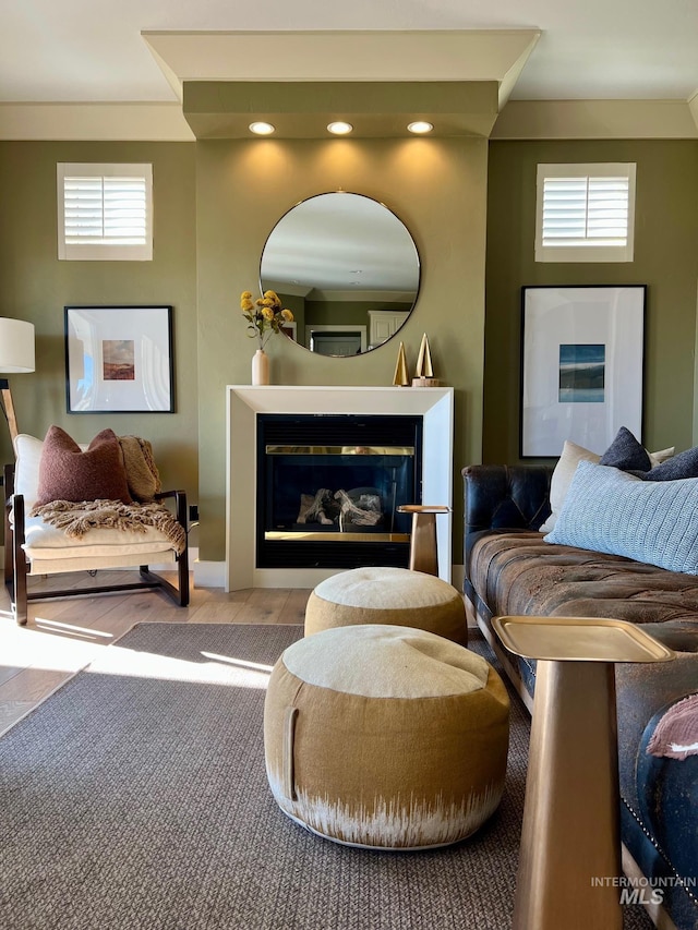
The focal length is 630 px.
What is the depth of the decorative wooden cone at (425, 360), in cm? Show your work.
Endpoints: (425, 334), (425, 387)
Physical size ≈ 30.5 cm
Apparent size = 387 − 334 = 53 px
Distance = focal length × physical size ÷ apparent size = 630 × 30.5 ÷ 53 = 362.5 cm
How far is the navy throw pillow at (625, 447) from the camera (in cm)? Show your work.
Endpoints: (611, 444), (650, 469)
Physical size ≈ 18.9 cm
Apparent size = √((650 − 611)² + (469 − 444)²) = 46 px
Distance = focal length × physical size ÷ apparent size = 630 × 18.9 ÷ 46 = 258.8 cm
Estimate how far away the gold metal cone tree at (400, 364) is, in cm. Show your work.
Endpoints: (402, 342), (401, 387)
Physical size ≈ 26.2 cm
Apparent size = √((402 − 401)² + (387 − 342)²) = 45 px
Distance = focal length × physical size ÷ apparent size = 630 × 26.2 ÷ 45 = 366.8 cm
